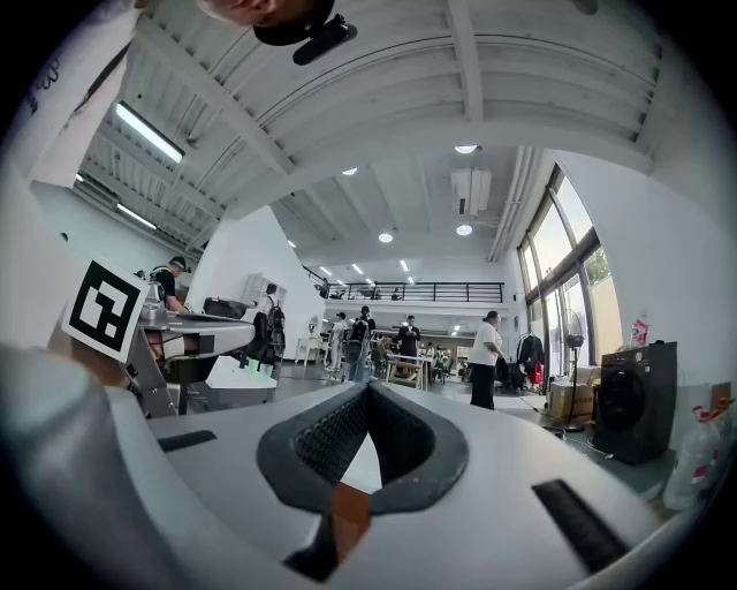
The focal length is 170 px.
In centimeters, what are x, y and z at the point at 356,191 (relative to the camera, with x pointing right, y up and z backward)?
(-48.2, 364.3, -551.2)

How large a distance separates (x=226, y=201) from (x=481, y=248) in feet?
25.005

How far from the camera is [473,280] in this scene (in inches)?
230.92

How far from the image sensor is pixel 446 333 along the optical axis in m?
6.751

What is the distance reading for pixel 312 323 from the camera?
201.70 inches

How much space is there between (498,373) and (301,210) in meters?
8.418

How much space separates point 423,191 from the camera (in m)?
4.932

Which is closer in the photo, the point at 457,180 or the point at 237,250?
the point at 237,250

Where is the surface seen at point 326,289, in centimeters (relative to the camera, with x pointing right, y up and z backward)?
(-186.9, 27.8, -728.0)

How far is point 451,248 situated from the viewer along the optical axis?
6.282 meters

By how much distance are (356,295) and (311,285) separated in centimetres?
268.2

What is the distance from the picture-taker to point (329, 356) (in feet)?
16.932

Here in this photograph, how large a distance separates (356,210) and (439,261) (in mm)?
3734

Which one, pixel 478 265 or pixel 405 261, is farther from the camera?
pixel 405 261

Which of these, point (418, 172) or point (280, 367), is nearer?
point (280, 367)

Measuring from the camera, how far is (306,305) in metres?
4.908

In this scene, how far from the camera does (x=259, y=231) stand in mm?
3414

